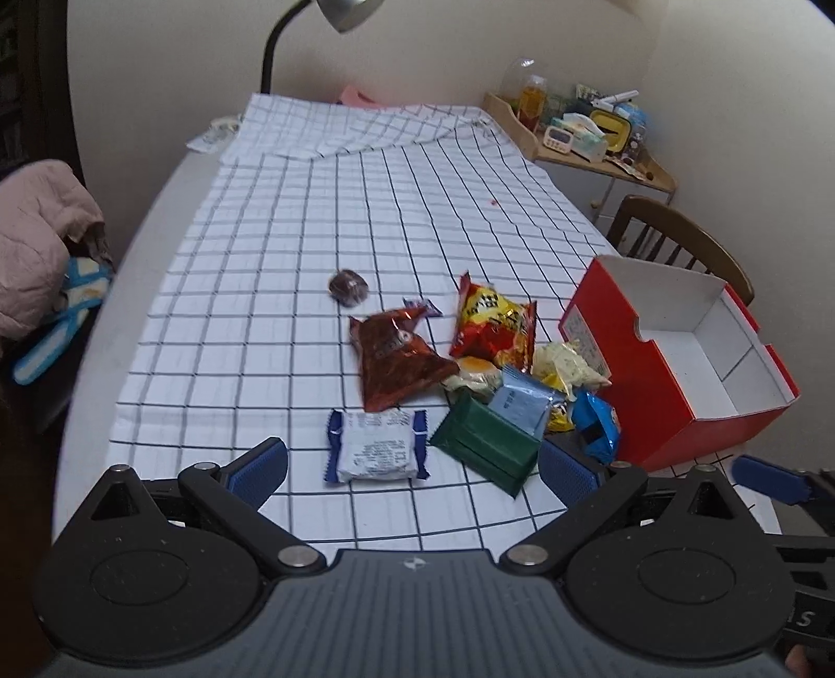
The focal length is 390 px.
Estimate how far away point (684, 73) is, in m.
0.816
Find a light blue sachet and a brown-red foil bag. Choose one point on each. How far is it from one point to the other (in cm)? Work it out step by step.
Light blue sachet: at (520, 404), depth ≈ 32.0 cm
Brown-red foil bag: at (392, 360), depth ≈ 33.5 cm
Gap in the image plane ≈ 11.4 cm
Depth gap = 33.5 - 32.0 = 1.5 cm
Straight-line distance = √(gap in the image plane² + depth gap²) = √(11.4² + 1.5²) = 11.5 cm
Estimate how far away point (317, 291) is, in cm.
42.9
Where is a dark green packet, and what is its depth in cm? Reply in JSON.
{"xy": [485, 441], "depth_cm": 31.2}
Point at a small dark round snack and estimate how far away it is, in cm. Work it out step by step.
Position in the image: (348, 286)
Edges: (334, 274), (362, 302)
Apparent size = √((362 - 334)² + (302 - 274)²) = 40 px
Actual size ≈ 4.3 cm
Distance = focal length · actual size / apparent size = 390 · 4.3 / 40 = 41.9 cm
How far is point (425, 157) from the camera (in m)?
0.763
